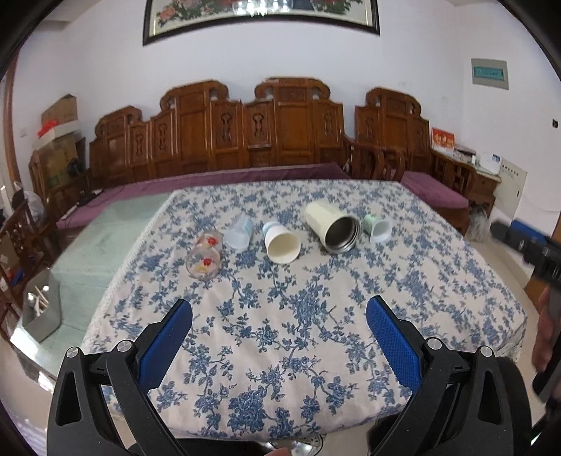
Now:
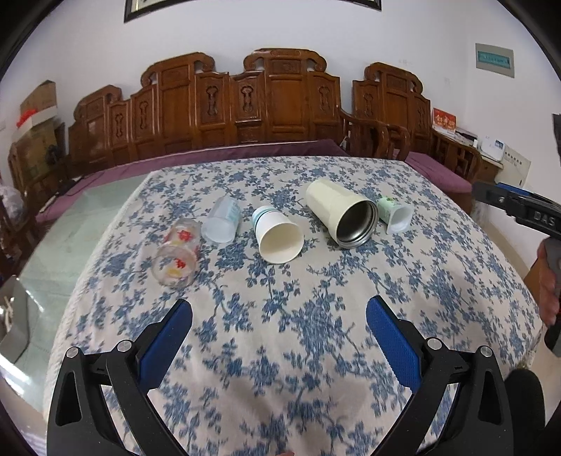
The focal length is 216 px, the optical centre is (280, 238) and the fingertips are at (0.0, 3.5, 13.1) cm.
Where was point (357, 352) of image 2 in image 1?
[337, 325]
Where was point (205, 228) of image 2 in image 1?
[225, 238]
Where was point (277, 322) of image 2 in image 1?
[278, 302]
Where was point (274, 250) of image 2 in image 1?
[278, 254]
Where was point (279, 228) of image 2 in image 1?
[281, 237]
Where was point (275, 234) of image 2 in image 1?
[278, 241]
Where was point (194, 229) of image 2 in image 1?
[218, 237]
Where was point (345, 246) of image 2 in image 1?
[334, 252]
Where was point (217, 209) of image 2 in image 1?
[235, 224]
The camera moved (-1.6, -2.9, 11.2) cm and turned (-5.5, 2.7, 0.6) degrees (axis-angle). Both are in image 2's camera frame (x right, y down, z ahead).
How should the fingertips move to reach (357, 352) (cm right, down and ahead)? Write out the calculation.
Same point in image 1: (337, 325)
Lens distortion: too large to triangulate
Depth ≈ 22.0 cm
Right of the camera ≈ 9.2 cm
Down from the camera ≈ 13.5 cm
From the fingertips = (right, down, depth) - fingertips = (9.2, 13.5, 22.0) - (0.0, 3.5, 13.1) = (9.2, 10.0, 8.9) cm
Is that point where the fingertips would close? no
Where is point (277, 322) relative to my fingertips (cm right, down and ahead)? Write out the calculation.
Same point in image 1: (278, 302)
Lens distortion: small
Without the rotation = (278, 302) rotated by (5.5, -2.7, -0.6) degrees = (269, 280)
Disparity in y = 280 - 322 = -42 px
Pixels from centre = 280 - 238 = 42 px
Depth = (focal length · move down - pixels from centre · move ahead) / disparity = (216 · (-2.9) - 42 · 11.2) / (-42) = (-626.4 - 470.4) / (-42) = -1096.8 / (-42) = 26.1 cm
Right of the camera ≈ -0.4 cm
Down from the camera ≈ 10.7 cm
From the fingertips = (right, down, depth) - fingertips = (-0.4, 10.7, 26.1) - (0.0, 3.5, 13.1) = (-0.4, 7.2, 13.0) cm
Is that point where the fingertips would close? no
